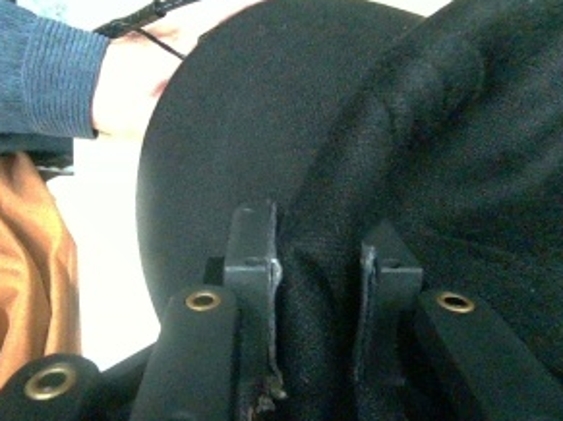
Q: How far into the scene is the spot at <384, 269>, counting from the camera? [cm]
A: around 7.9 cm
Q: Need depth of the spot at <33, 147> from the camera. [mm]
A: around 402 mm
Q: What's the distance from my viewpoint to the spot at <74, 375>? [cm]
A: around 5.9 cm
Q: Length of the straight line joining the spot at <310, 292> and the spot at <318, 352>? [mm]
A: around 12 mm
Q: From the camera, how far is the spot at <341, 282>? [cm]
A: around 8.9 cm
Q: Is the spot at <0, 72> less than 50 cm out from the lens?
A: yes
